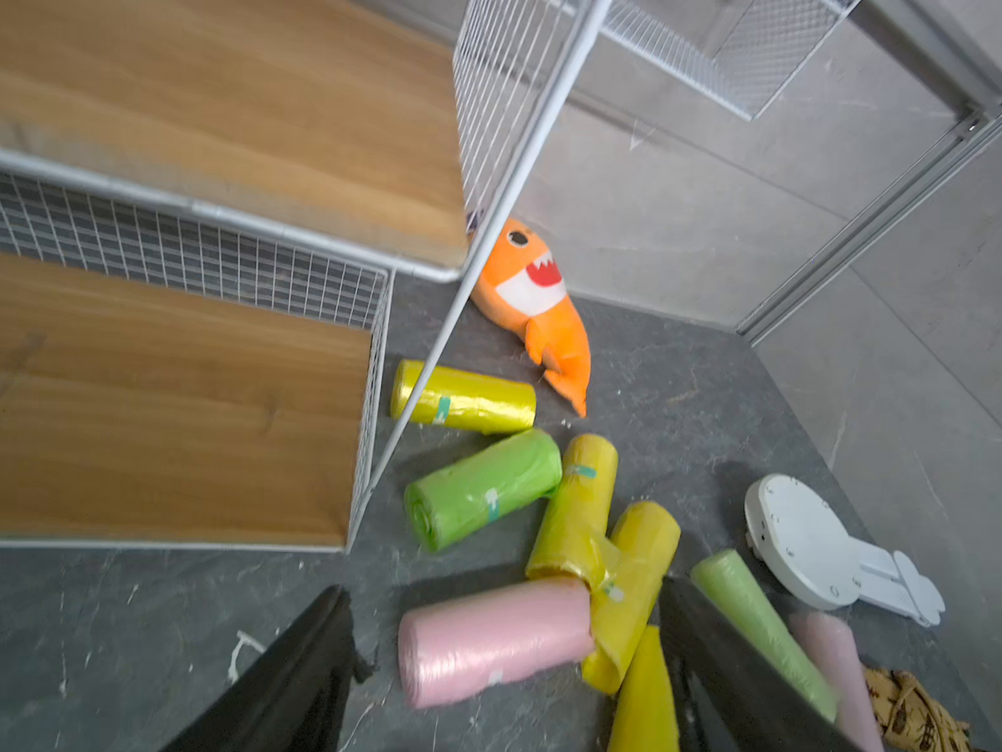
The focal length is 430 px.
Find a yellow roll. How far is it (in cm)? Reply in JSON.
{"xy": [468, 401], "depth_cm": 38.4}
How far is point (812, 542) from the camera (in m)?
0.45
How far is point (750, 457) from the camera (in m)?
0.59
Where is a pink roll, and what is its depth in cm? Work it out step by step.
Position in the image: (477, 642)
Endpoints: (399, 664), (590, 616)
Apparent span = √((590 − 399)² + (664 − 616)²) = 197 px
Physical span ≈ 13.3 cm
Depth = focal length × physical span ÷ apparent span = 430 × 13.3 ÷ 197 = 29.0 cm
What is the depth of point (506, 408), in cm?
39.7
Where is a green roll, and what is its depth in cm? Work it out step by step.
Position in the image: (473, 492)
Endpoints: (411, 523), (558, 450)
Apparent span = √((558 − 411)² + (523 − 450)²) = 164 px
Physical span ≈ 13.4 cm
Depth = focal length × physical span ÷ apparent span = 430 × 13.4 ÷ 164 = 35.1 cm
